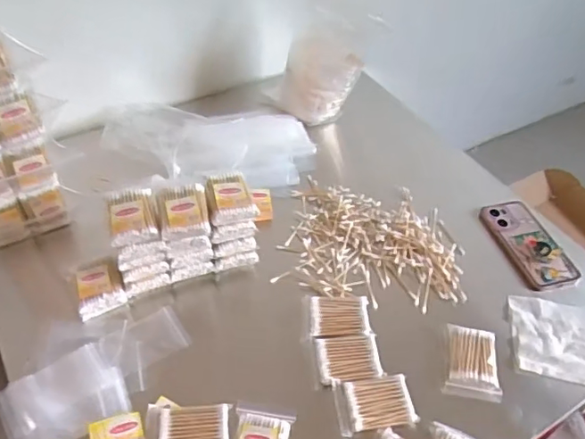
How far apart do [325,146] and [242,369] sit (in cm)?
47.0

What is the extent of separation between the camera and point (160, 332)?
676 mm

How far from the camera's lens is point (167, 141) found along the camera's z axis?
2.692ft

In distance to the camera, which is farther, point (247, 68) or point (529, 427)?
point (247, 68)

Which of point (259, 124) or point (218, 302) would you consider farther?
point (259, 124)

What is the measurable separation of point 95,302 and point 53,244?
0.20 metres

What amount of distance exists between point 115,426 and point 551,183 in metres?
1.17

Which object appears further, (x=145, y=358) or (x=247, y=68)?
(x=247, y=68)

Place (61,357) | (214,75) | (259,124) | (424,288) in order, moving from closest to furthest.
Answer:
(61,357) < (424,288) < (259,124) < (214,75)

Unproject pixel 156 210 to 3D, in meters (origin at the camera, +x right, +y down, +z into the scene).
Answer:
(-0.166, -0.011, 0.668)

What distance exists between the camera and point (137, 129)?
2.849ft

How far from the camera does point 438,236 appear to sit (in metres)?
0.81

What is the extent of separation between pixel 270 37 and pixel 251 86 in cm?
9.7

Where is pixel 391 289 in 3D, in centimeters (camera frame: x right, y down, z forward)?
(13.4, 9.5, 74.5)

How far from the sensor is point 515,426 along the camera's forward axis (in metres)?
0.63

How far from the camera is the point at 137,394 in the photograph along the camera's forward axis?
63.1 cm

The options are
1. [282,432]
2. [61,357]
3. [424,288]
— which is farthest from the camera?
[424,288]

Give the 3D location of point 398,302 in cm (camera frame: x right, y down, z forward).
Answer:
(14.2, 11.2, 73.3)

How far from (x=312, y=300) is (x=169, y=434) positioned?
0.24 meters

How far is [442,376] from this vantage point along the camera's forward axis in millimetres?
656

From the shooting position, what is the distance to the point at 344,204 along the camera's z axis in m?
0.83

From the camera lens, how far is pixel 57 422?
0.60 metres

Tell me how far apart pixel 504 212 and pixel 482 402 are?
0.32m
